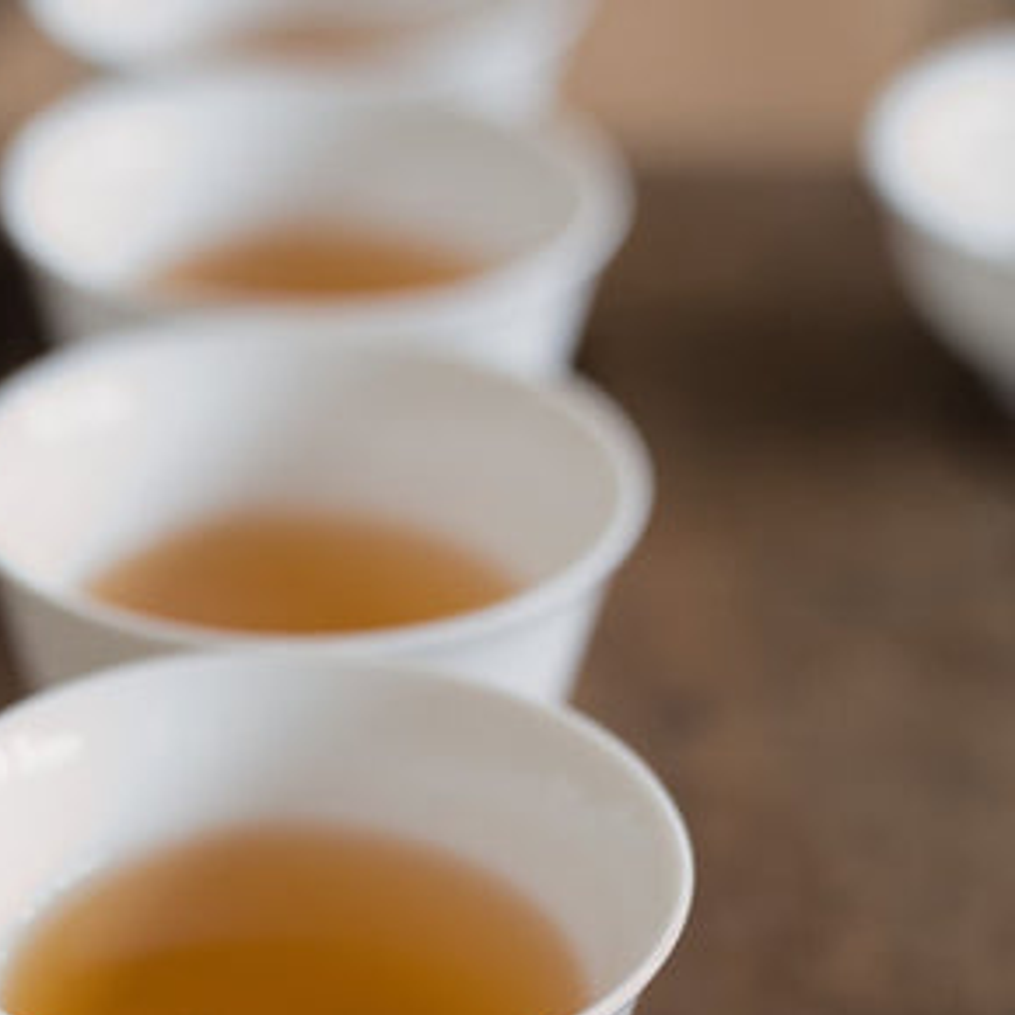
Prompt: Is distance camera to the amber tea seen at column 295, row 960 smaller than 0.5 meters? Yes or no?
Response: Yes

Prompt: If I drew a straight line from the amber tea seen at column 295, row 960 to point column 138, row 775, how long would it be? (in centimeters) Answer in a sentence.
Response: A straight line from the amber tea seen at column 295, row 960 to point column 138, row 775 would be 2.4 centimeters long.

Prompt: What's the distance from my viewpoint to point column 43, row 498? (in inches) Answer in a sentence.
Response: The estimated depth of point column 43, row 498 from the camera is 17.9 inches.

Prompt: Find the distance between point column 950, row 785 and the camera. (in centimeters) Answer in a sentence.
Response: Point column 950, row 785 is at a depth of 46.8 centimeters.

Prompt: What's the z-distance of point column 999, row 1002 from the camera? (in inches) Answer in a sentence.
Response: The estimated depth of point column 999, row 1002 from the camera is 16.9 inches.

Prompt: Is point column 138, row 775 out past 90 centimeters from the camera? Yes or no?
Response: No

